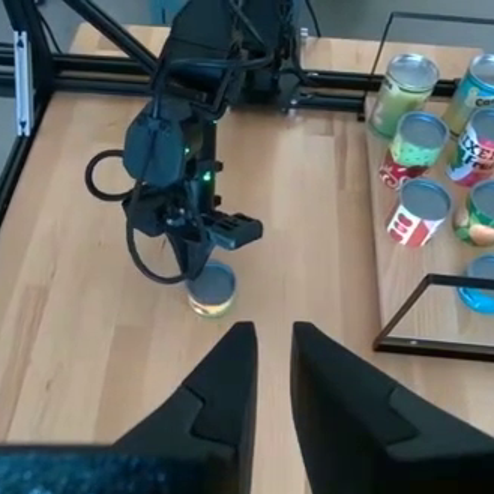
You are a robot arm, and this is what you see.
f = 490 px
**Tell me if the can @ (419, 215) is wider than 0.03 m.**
yes

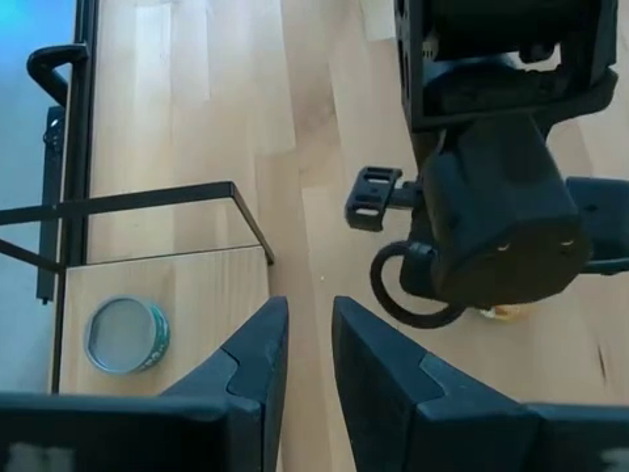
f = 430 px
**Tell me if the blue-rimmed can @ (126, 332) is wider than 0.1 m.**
no

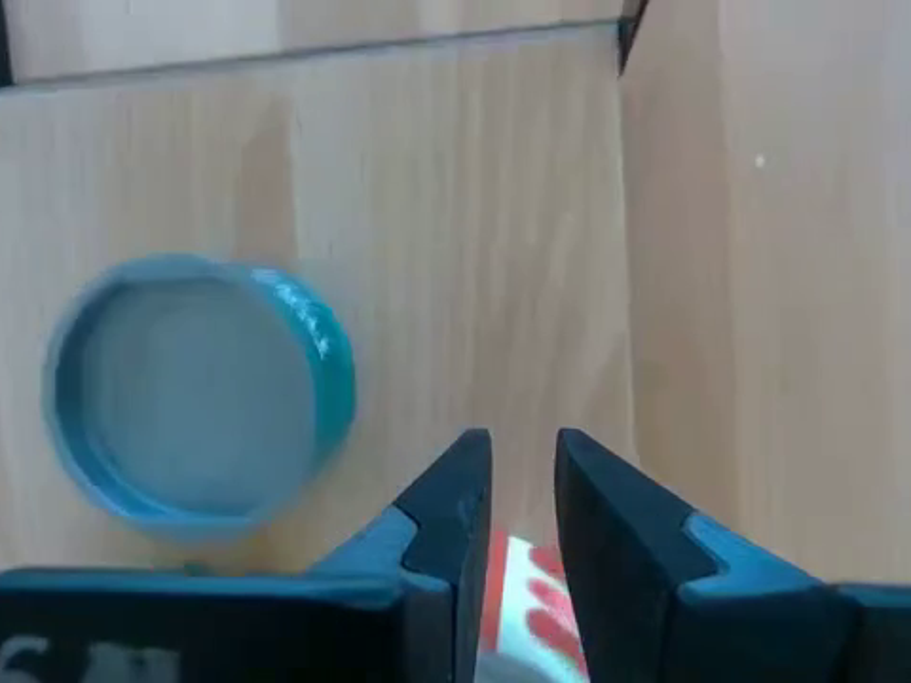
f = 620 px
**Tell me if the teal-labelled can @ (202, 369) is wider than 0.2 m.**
no

